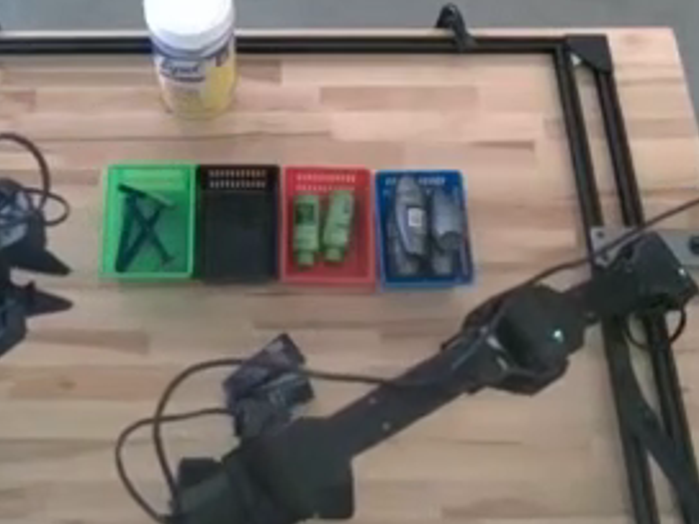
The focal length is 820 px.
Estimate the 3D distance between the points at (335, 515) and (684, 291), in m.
0.454
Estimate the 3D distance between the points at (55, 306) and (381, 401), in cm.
34.2
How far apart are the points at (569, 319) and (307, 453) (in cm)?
27.7
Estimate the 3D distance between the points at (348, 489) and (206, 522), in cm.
20.0
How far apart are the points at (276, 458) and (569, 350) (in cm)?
27.7
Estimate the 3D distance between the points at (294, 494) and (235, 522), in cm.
8.5
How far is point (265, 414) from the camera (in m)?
0.871
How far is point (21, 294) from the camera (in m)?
0.785
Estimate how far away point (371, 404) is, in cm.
70.2
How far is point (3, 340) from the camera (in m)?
0.743
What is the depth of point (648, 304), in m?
0.892
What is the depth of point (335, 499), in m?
0.854
